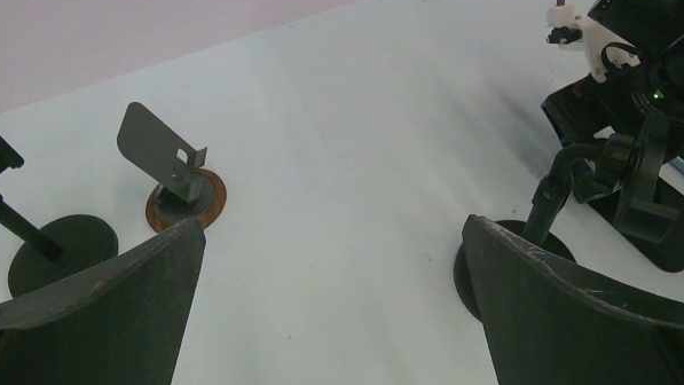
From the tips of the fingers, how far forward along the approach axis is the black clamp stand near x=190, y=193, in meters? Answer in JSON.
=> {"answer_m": 0.196}
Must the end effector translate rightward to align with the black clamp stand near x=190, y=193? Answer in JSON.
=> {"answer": false}
